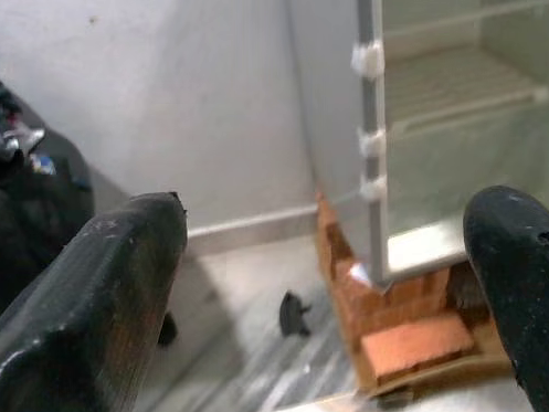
Pick the farther one: pixel [206, 55] or pixel [497, 296].
pixel [206, 55]
Pick the farther one: pixel [138, 165] or pixel [396, 304].
pixel [138, 165]
Pick the farther one: pixel [16, 225] or pixel [181, 94].
pixel [181, 94]
i need the depth for pixel [64, 88]
Use centimetres. Round it.
96
Tell me the distance between pixel [138, 165] and pixel [396, 304]. Use centimetres. Round it.
66
